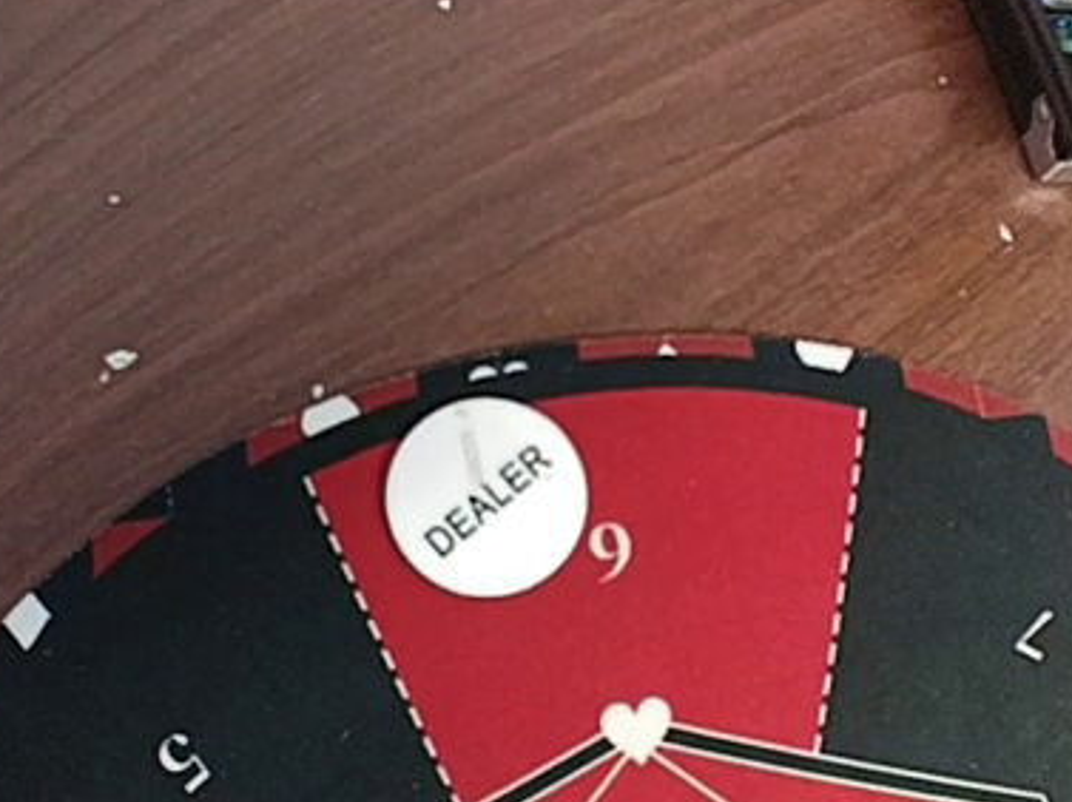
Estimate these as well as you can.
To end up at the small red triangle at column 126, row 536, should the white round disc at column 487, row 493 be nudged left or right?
Left.
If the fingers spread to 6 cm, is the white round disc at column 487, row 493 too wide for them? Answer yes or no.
No.
